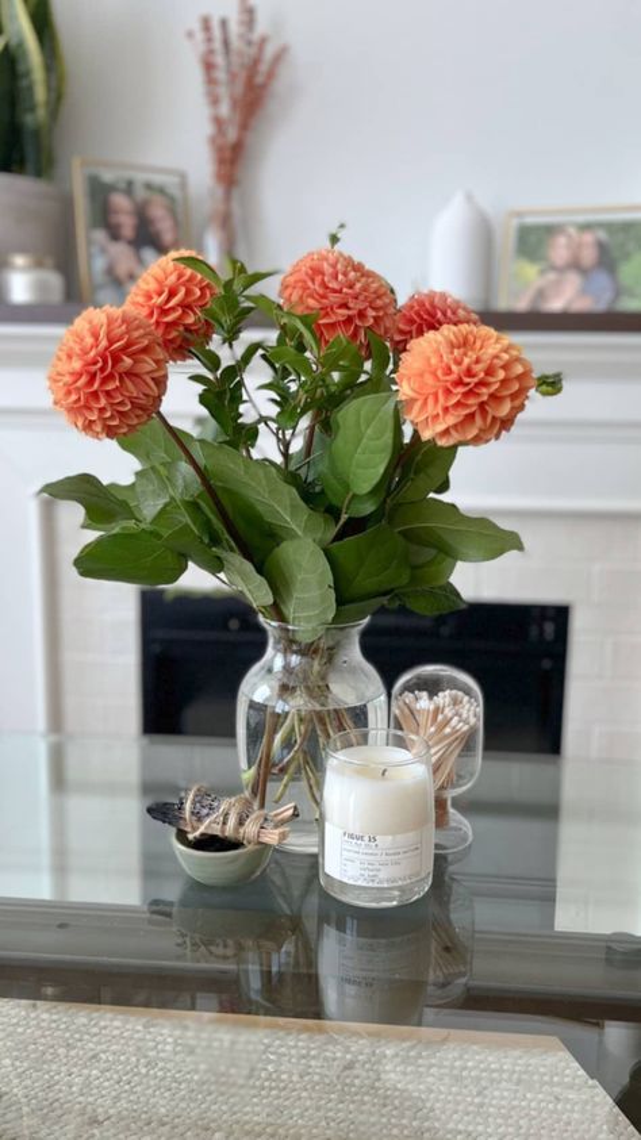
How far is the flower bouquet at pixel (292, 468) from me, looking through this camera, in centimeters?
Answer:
116.2 cm
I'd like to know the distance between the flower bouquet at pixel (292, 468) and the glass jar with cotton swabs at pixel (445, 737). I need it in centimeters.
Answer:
26.9 cm
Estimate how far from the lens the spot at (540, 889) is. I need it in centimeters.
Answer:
128.4 cm
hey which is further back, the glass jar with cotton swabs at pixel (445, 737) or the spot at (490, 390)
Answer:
the glass jar with cotton swabs at pixel (445, 737)
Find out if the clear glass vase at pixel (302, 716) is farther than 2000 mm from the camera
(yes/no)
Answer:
no
